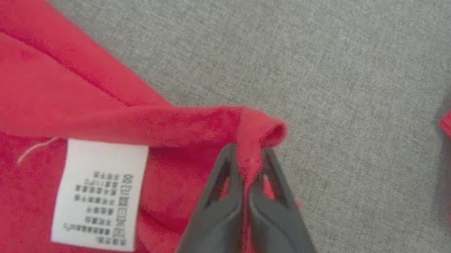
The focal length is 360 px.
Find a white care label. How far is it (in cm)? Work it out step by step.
Position in the image: (103, 172)
Endpoints: (91, 247), (107, 143)
Apparent size = sqrt((107 - 91)^2 + (247 - 143)^2) = 105 px
True size: about 3.7 cm
Distance = focal length * true size / apparent size = 360 * 3.7 / 105 = 12.7 cm
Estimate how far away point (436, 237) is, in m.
0.162
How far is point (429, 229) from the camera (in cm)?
16.1
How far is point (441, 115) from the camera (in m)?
0.178
